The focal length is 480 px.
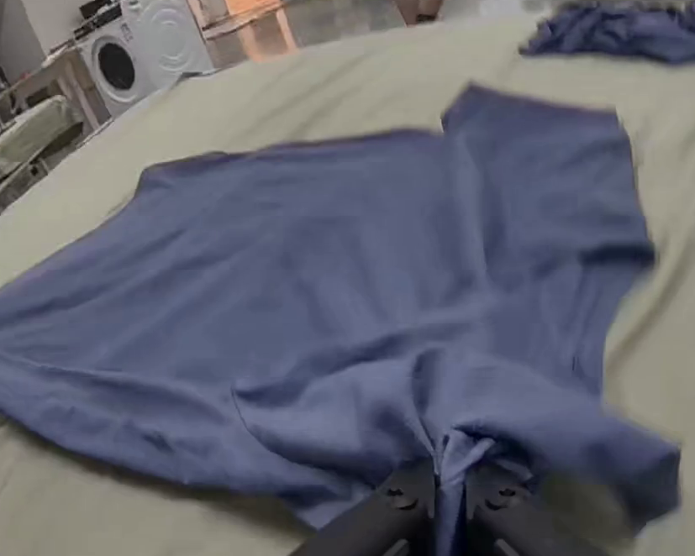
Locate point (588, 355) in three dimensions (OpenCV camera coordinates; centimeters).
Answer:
(13.3, 4.4, 24.0)

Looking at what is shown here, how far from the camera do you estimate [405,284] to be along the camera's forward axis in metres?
0.326

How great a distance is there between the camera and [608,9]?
59.5cm

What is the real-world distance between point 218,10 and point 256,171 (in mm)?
8302

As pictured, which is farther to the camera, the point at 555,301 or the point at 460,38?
the point at 460,38

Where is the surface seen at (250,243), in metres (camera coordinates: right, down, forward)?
(-0.088, -0.031, 0.428)

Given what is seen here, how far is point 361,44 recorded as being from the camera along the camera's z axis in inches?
37.75

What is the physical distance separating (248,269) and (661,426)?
12.73 inches

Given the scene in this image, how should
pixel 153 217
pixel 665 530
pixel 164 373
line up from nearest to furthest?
pixel 665 530 < pixel 164 373 < pixel 153 217

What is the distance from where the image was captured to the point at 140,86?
9.089 feet

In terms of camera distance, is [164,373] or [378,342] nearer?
[378,342]

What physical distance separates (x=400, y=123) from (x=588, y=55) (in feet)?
1.016

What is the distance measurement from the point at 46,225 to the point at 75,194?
0.314 feet

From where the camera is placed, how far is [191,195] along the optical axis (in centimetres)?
55.9

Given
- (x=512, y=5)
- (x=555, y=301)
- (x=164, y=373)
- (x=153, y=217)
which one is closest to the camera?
(x=555, y=301)

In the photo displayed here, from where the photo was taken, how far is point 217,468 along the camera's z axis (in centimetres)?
24.3

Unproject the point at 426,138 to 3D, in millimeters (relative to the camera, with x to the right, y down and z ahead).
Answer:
(79, -146, 479)

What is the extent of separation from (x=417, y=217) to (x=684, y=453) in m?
0.261

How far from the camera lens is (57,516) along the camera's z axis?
271 millimetres

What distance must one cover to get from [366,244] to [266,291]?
86 millimetres

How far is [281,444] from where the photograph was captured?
0.693 feet

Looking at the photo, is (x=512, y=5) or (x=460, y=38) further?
(x=512, y=5)

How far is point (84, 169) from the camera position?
3.129 feet
